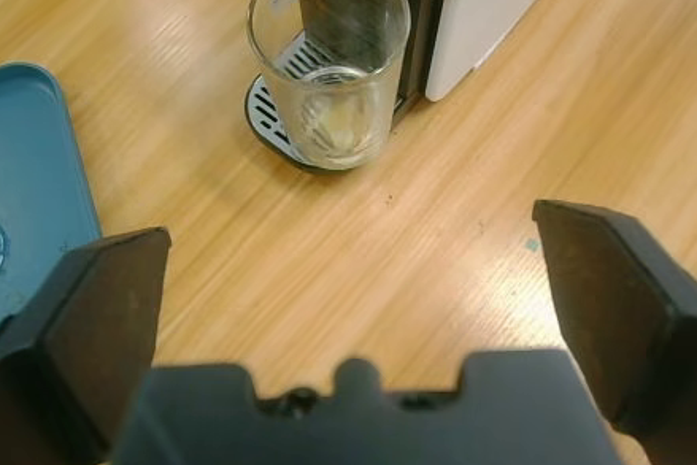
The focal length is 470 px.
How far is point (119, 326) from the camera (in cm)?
9.3
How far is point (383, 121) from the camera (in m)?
0.264
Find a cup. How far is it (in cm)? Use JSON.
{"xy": [329, 21], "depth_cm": 26.1}
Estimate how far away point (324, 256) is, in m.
0.293
